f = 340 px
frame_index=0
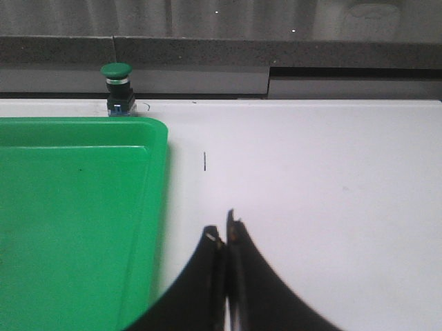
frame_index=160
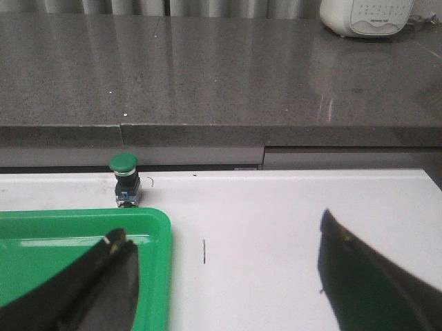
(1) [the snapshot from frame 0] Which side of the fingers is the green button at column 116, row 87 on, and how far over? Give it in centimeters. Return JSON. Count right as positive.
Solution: {"right_cm": -13.5}
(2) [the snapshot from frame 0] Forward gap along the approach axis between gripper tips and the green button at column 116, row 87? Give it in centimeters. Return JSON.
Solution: {"estimate_cm": 33.6}
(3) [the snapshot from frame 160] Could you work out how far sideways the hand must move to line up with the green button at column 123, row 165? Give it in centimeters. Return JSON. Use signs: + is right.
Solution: {"right_cm": -13.5}
